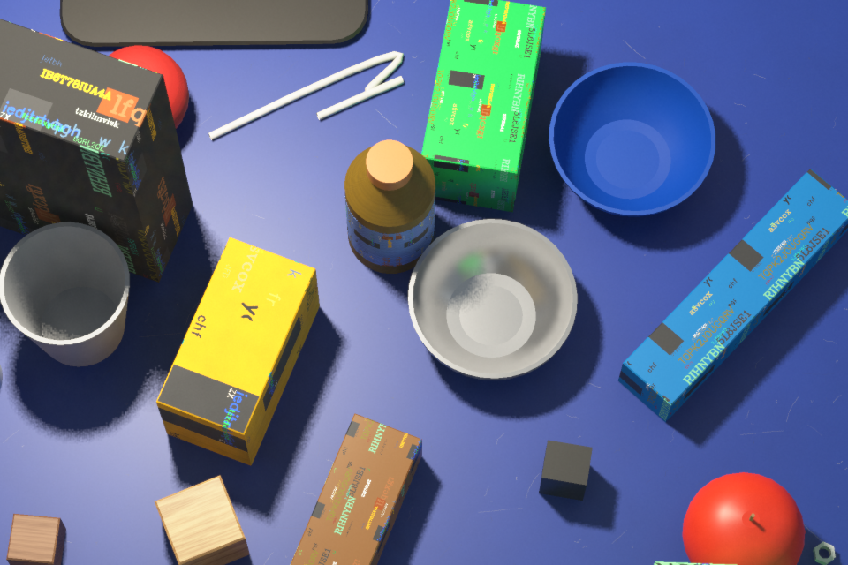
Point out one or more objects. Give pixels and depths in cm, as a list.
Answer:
- box [736,296]: 161.3 cm
- bowl [632,139]: 169.1 cm

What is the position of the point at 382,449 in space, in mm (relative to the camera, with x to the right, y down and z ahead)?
(-27, 109, 1575)

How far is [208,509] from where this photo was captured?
155.6 cm

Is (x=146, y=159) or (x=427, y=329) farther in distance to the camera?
(x=427, y=329)

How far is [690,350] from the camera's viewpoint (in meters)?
1.60

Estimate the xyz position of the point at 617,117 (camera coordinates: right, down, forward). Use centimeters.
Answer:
(13.6, -11.6, 169.5)

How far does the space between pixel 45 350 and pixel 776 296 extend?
1.607ft

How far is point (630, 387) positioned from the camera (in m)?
1.62

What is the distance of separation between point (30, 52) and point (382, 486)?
0.36m

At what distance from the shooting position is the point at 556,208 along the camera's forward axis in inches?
66.04

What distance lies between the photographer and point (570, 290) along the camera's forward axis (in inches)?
63.78

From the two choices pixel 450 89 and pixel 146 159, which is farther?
pixel 450 89

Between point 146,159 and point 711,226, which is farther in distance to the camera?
point 711,226

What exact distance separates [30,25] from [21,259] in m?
0.22

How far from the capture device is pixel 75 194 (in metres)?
1.55

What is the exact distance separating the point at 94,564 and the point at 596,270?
39.5 centimetres

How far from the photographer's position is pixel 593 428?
162.3cm

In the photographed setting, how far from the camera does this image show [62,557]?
62.64 inches
